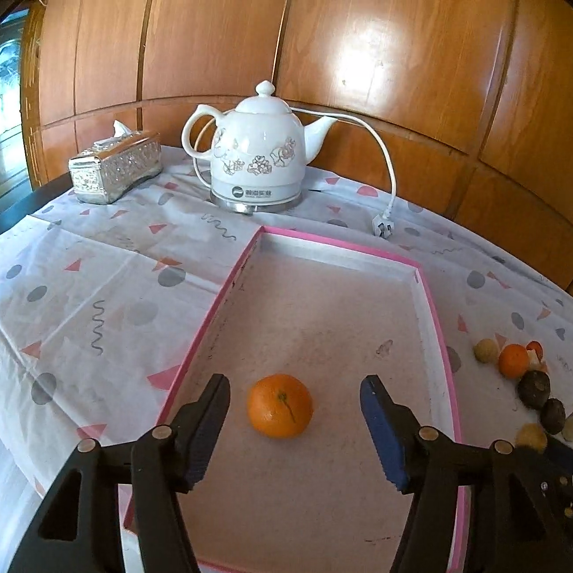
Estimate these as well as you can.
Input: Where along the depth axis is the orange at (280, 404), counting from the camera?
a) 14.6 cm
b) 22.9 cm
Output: a) 14.6 cm
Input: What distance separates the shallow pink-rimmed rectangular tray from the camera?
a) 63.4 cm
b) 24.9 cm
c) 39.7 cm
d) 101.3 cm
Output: b) 24.9 cm
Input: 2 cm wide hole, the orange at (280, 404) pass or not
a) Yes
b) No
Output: b) No
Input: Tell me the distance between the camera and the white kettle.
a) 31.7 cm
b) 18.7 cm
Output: a) 31.7 cm
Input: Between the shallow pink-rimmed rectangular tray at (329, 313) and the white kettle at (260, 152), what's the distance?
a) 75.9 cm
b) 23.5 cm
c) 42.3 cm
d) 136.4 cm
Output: b) 23.5 cm
